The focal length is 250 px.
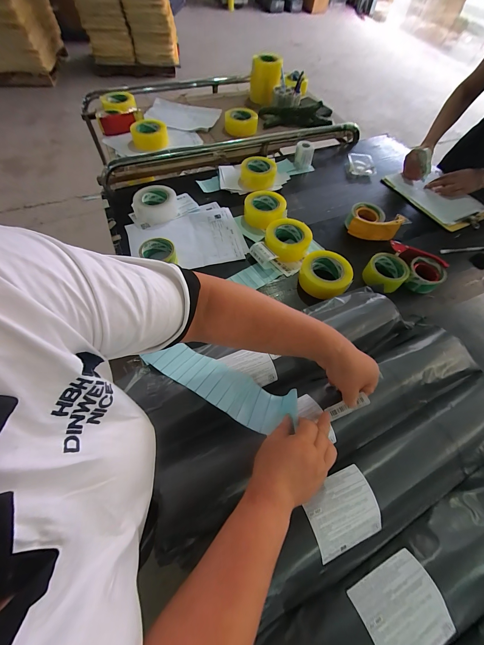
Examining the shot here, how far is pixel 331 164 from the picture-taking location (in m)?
1.04

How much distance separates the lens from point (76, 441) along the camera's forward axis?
0.669 feet

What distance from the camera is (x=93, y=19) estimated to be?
173.4 cm

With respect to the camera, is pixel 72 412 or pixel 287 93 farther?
pixel 287 93

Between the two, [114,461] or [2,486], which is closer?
[2,486]

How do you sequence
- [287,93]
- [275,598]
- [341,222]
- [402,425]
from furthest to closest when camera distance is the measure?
[287,93] → [341,222] → [402,425] → [275,598]

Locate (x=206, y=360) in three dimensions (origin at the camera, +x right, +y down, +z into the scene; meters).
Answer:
(-0.069, 0.073, 0.487)

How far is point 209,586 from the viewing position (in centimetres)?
25.6

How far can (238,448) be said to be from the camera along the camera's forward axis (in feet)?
1.32

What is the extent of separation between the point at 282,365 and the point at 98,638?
1.297 ft

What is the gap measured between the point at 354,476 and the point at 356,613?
15.3 cm

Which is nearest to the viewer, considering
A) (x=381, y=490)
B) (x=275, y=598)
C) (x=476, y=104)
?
(x=275, y=598)

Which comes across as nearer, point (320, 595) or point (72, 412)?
point (72, 412)

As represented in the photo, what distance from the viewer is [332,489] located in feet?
1.25

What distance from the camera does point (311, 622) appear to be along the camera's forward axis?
12.75 inches

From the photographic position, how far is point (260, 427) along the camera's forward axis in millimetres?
416

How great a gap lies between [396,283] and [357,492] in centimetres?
51.3

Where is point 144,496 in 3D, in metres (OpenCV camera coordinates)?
(-0.111, 0.198, 0.283)

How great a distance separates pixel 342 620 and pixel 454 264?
0.87 metres

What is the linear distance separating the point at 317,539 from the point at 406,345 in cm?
38.7

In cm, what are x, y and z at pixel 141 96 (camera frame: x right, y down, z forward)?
(-42.0, -95.0, 105.1)

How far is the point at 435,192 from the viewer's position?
944 mm

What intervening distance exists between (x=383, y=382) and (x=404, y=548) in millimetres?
240
